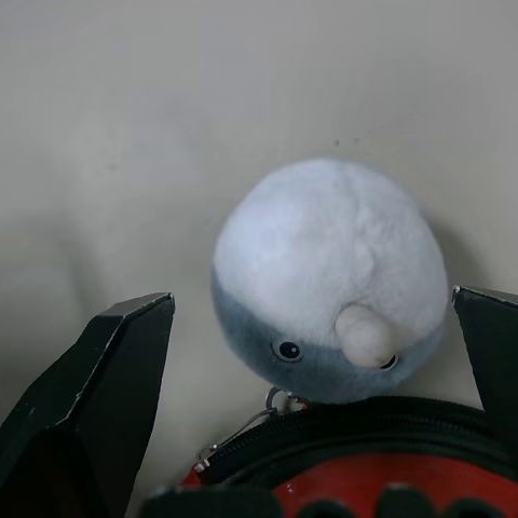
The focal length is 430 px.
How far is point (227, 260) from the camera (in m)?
0.134
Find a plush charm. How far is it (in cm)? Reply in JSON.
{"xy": [330, 274], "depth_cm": 11.8}
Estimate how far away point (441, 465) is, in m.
0.145
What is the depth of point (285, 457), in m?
0.153
